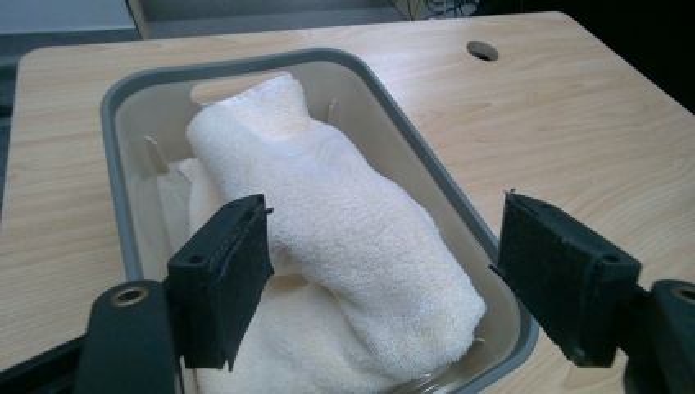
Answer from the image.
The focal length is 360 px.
I need to know which is nearer the camera, the spot at pixel (579, 109) or the rolled cream towel at (328, 214).
the rolled cream towel at (328, 214)

What margin of depth does the spot at pixel (535, 17) have over the spot at pixel (322, 119)? (Unit: cm)
~26.1 centimeters

From the camera, how far is the spot at pixel (681, 138)? (Unit: cm)
~46.5 centimeters

